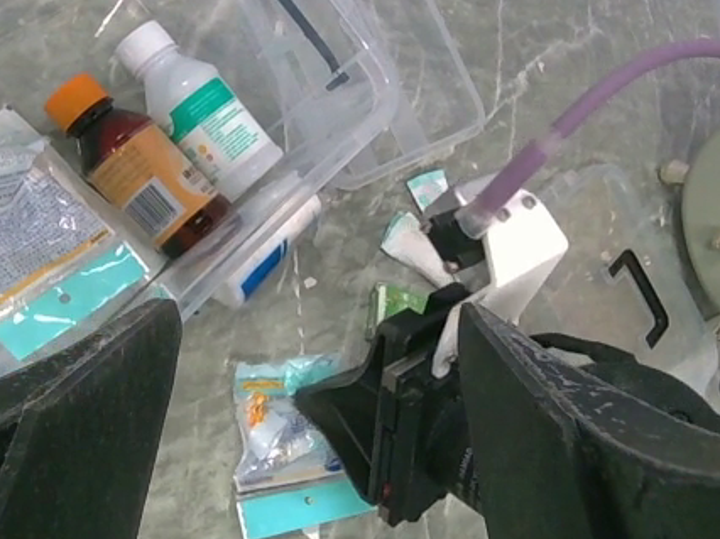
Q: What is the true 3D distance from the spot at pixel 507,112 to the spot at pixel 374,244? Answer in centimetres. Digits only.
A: 18.9
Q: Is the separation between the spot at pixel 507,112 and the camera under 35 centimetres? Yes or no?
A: no
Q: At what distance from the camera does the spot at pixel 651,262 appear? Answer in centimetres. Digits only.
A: 61.4
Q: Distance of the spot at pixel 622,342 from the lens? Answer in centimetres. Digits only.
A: 56.7
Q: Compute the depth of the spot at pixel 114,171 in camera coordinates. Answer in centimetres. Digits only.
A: 31.3
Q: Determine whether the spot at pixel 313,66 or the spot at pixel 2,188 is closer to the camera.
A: spot at pixel 2,188
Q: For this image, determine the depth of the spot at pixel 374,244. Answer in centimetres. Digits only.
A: 44.0
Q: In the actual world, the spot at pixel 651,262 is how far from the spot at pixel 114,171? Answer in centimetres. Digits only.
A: 49.2
